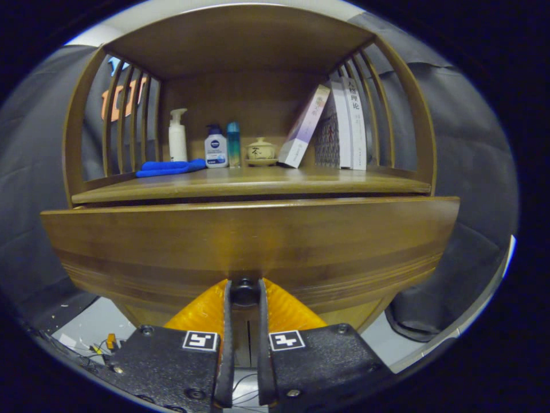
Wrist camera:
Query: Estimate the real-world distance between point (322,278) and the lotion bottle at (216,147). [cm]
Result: 44.1
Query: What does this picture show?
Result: A gripper in front of a wooden cabinet with bottles, a blue cloth, a small pot and books on its shelf.
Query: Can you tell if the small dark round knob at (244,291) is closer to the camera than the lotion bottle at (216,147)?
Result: yep
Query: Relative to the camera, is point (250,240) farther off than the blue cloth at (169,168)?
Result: nope
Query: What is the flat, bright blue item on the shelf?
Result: A folded cloth
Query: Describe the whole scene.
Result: A fisheye view shows a wooden cabinet with slatted sides and an open shelf, with dark material around it. On the shelf are a blue cloth, several bottles, a small lidded pot and some books, one of them leaning. A black gripper with orange parts and square printed markers is at the bottom.
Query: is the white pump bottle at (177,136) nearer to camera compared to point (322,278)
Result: nope
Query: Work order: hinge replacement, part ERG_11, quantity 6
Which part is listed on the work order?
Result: ERG_11
